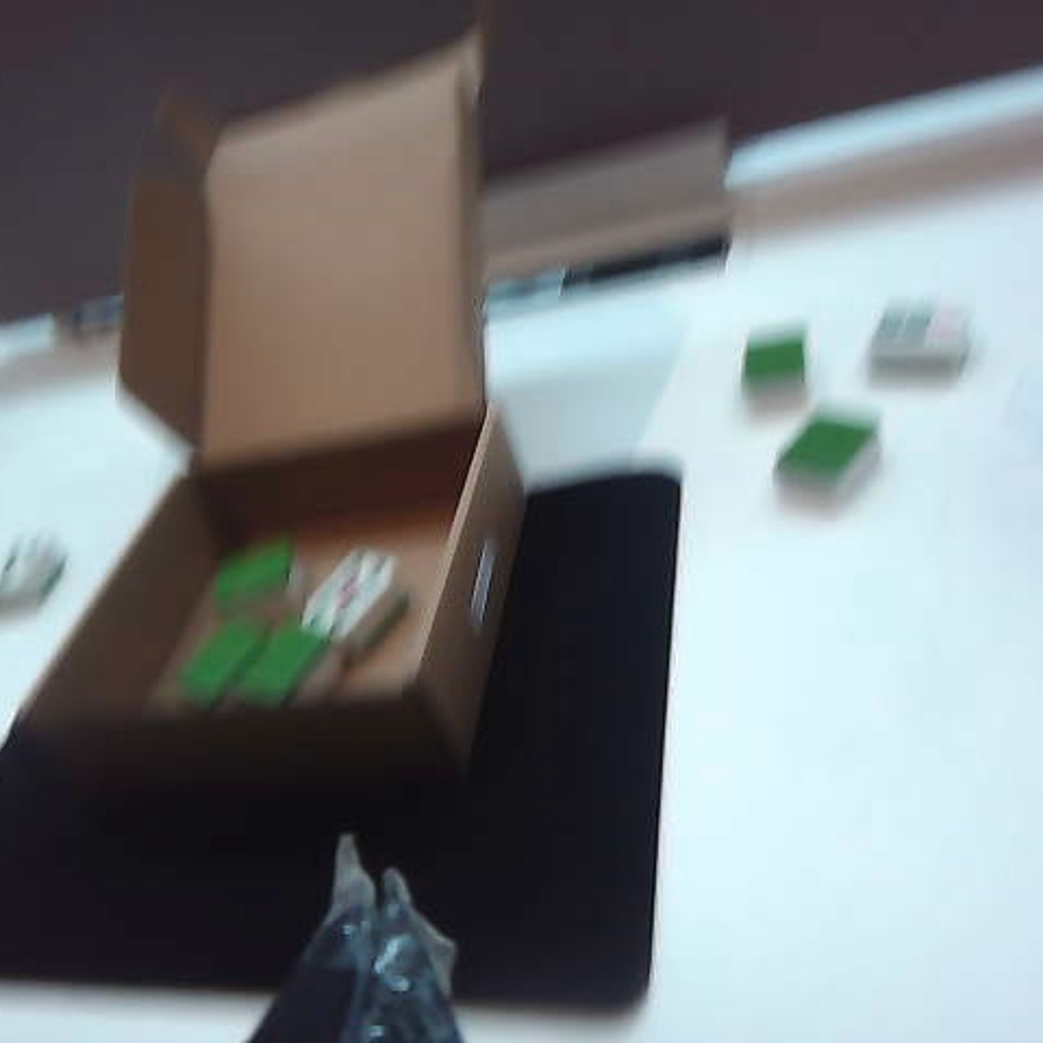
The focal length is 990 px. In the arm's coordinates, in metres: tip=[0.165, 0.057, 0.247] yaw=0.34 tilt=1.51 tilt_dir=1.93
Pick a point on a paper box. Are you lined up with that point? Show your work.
Paper box: at (466, 611)
Spot straight below the gripper: below the image
Offset right in the image: about -0.063 m
Offset up in the image: about 0.274 m
Image right, in the arm's axes = (cos(yaw), sin(yaw)) = (cos(0.34), sin(0.34)) = (0.943, 0.333)
Image up, in the arm's axes = (-sin(yaw), cos(yaw)) = (-0.333, 0.943)
Move = offset right * image right + offset up * image up = -0.063 * (0.943, 0.333) + 0.274 * (-0.333, 0.943) = (-0.151, 0.237) m
Target = tip + move = (0.165, 0.057) + (-0.151, 0.237) = (0.014, 0.294) m
Length of the move = sqrt((-0.151)^2 + 0.237^2) = 0.281 m
Lined up (within 0.02 m)? 0.281 >= 0.02, so no
